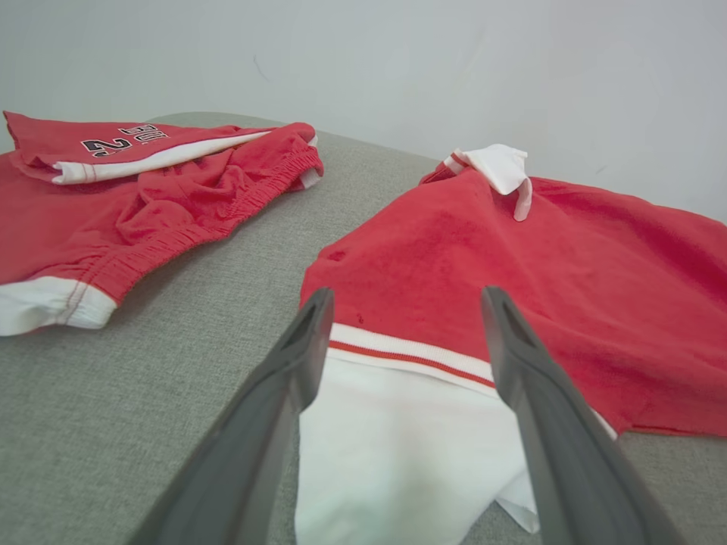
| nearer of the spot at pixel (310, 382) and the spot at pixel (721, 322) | the spot at pixel (310, 382) |
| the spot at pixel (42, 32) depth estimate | 0.560 m |
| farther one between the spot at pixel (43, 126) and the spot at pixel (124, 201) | the spot at pixel (43, 126) |
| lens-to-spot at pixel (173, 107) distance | 0.598 m |
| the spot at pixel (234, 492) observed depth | 0.061 m |
